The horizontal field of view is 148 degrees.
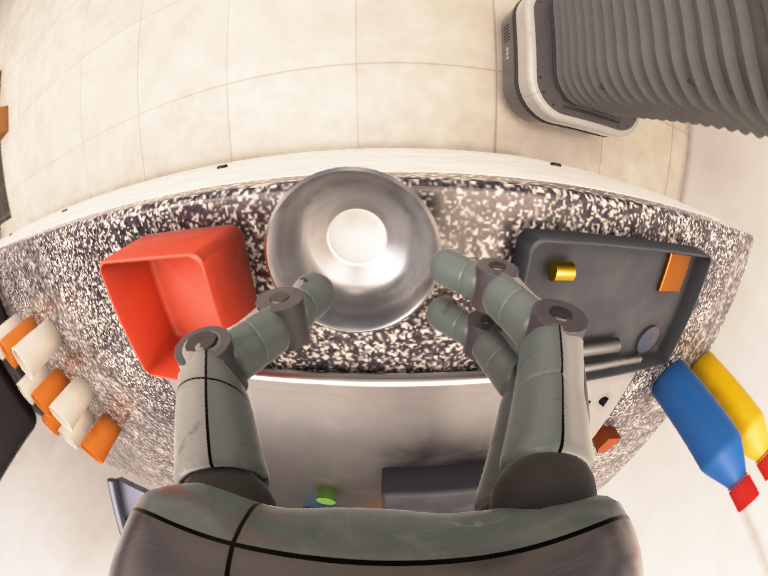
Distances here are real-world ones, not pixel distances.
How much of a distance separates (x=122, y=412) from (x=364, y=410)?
0.456m

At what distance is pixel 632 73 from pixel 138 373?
98.5 centimetres

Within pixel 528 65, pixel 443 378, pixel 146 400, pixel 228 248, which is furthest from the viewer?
pixel 528 65

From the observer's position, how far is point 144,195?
27.4 centimetres

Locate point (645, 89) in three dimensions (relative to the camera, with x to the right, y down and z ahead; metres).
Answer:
(0.525, -0.399, 0.335)

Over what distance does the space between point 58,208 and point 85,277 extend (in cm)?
193.7

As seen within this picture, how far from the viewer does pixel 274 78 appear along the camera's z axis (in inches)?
33.19

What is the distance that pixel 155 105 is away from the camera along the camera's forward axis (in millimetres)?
840

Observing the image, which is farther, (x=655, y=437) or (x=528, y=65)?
(x=655, y=437)

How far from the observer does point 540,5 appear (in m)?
0.501

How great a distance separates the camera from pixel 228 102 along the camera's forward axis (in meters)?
0.874

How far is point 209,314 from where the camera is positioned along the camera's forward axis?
0.233m

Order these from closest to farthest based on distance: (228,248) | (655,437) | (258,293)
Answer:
(228,248) < (258,293) < (655,437)

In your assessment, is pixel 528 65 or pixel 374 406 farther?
pixel 528 65

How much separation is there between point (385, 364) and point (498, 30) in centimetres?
118.2

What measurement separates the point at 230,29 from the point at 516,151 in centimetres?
120.5

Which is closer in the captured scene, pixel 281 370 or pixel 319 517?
pixel 319 517

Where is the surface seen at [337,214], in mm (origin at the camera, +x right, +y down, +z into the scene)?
(-30, -48, 188)

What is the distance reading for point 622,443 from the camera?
363 mm

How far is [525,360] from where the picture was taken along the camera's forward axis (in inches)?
2.51

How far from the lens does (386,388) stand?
0.809 ft

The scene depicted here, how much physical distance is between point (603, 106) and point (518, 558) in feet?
3.135

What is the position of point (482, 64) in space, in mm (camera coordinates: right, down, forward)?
(350, -794, 811)
